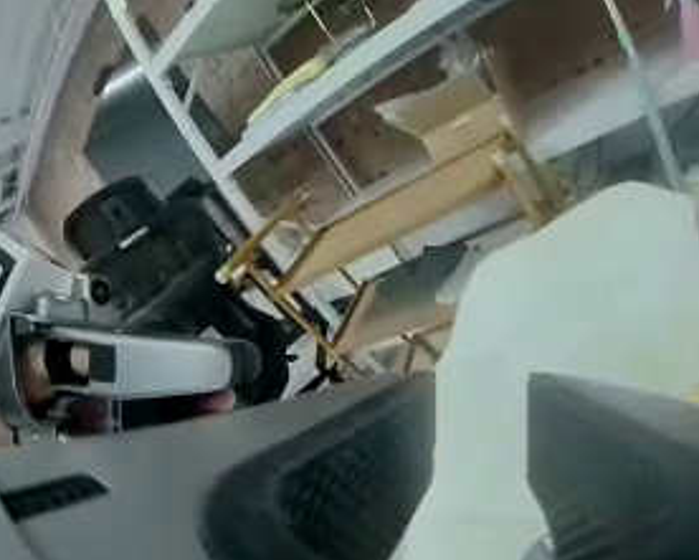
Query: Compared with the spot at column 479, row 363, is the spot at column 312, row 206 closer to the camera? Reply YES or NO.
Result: NO
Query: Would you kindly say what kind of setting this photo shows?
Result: It shows a cluttered indoor space with shelving.
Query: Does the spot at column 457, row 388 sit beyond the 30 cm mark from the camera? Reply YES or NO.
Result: YES
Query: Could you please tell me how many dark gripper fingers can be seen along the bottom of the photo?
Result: There are two dark gripper fingers along the bottom.
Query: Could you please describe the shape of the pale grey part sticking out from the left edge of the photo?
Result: Long with a rounded end
